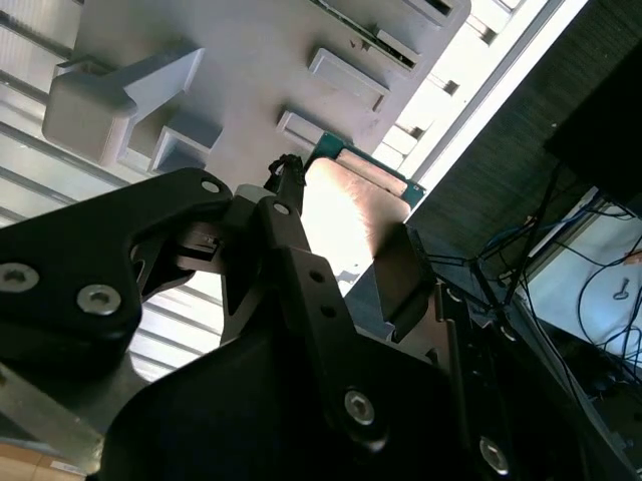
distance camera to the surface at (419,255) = 14 centimeters.
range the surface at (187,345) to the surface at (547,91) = 114 centimeters.
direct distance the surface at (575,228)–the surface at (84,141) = 132 centimeters.
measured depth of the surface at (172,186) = 10 centimeters.
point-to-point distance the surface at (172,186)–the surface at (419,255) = 8 centimeters.
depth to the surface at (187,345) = 43 centimeters.
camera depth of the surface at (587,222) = 115 centimeters.
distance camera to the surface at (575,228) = 117 centimeters.
